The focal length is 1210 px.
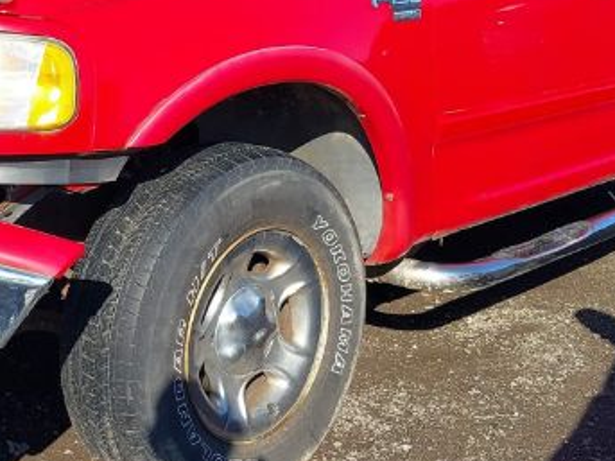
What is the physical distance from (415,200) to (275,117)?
16.6 inches

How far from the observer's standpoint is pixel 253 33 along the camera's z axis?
8.33 feet

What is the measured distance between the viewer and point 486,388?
3.59m

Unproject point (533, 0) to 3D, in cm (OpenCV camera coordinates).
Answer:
(62, -64, 340)

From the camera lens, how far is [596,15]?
3679 millimetres

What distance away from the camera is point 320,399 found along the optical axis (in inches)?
115

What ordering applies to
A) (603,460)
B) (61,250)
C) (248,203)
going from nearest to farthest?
(61,250)
(248,203)
(603,460)

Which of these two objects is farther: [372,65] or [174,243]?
[372,65]

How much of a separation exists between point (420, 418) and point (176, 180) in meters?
1.18

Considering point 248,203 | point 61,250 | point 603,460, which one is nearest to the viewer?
point 61,250

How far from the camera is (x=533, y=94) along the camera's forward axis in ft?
11.4

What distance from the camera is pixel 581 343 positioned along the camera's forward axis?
13.1ft

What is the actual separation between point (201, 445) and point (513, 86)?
1403mm

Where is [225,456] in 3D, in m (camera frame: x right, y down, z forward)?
(-0.18, 0.48, 2.67)

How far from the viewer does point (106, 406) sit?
243cm

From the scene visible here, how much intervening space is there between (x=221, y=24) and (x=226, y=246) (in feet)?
1.53

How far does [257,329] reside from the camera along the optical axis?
2738mm

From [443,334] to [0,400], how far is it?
1470 mm

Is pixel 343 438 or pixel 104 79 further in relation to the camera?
pixel 343 438

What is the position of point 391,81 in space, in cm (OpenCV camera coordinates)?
(20, -36, 294)

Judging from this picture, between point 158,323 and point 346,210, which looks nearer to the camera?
point 158,323

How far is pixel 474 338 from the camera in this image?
13.1 ft

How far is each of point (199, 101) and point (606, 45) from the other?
5.78ft
